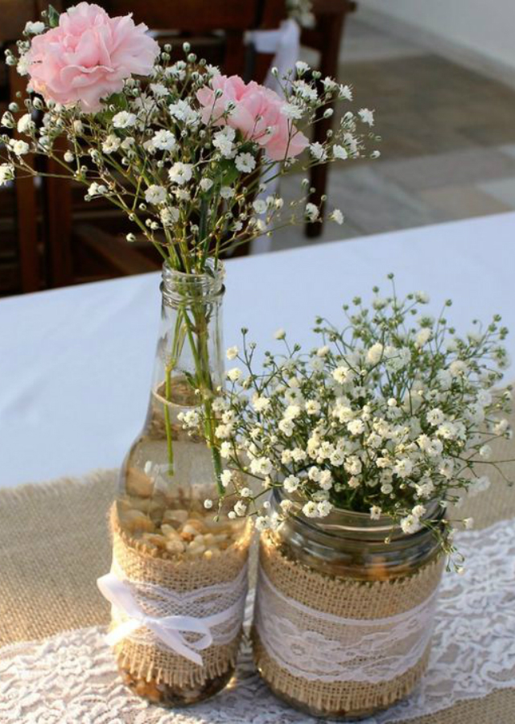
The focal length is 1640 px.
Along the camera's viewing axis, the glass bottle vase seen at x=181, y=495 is 82.7 centimetres out.
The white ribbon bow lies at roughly 84.1 centimetres from the camera.
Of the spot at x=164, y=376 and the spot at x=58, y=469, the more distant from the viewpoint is the spot at x=58, y=469.
